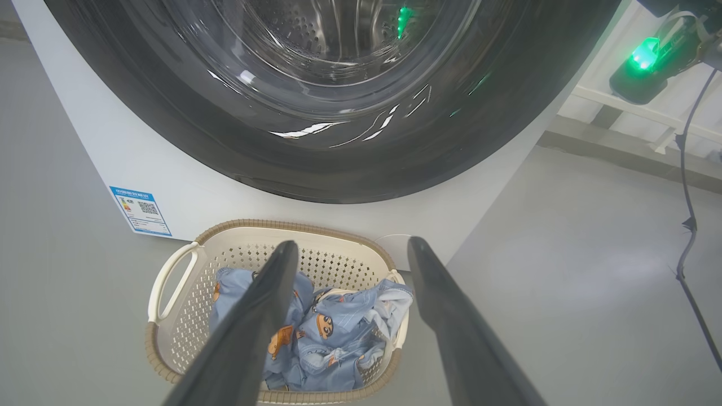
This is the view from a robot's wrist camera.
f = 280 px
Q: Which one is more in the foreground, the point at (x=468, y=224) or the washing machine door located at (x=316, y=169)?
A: The washing machine door located at (x=316, y=169).
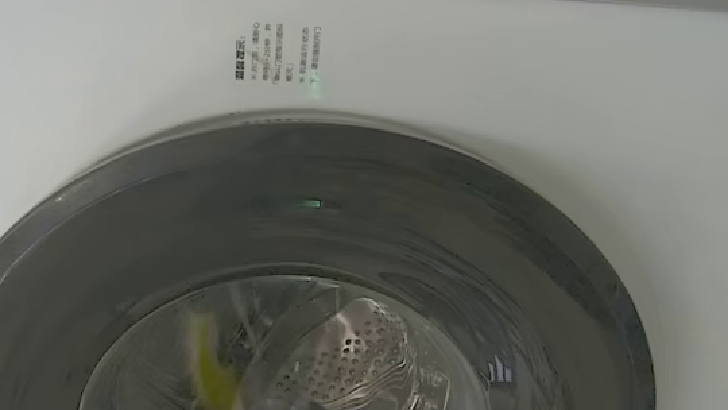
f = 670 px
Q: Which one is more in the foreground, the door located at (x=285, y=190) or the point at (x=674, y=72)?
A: The door located at (x=285, y=190).
